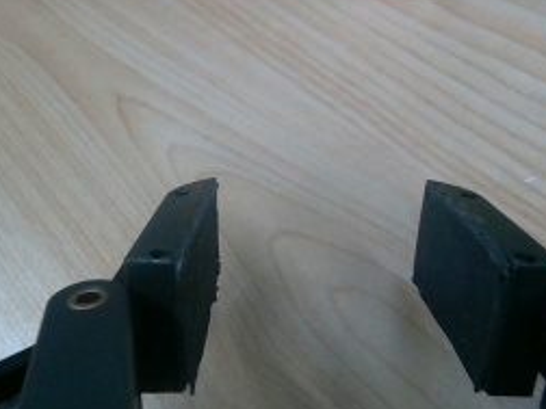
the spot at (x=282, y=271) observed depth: 0.121 meters
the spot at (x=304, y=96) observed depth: 0.155 meters
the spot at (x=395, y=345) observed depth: 0.110 meters
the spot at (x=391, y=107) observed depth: 0.150 meters
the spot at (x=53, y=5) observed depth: 0.195 meters
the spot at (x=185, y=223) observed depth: 0.080 meters
